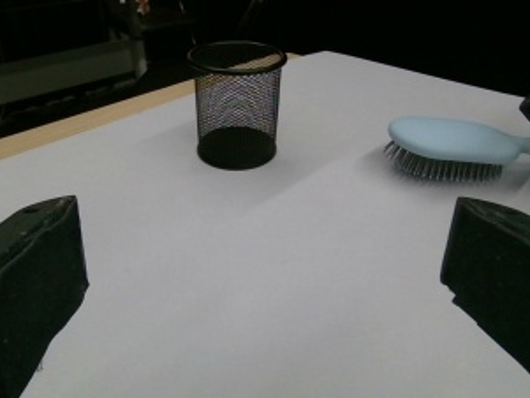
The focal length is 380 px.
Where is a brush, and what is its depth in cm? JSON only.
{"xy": [453, 150], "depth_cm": 33.9}
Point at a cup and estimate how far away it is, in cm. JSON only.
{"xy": [249, 74], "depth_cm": 31.6}
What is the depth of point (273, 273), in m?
0.270
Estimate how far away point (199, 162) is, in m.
0.389
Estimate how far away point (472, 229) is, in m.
0.087
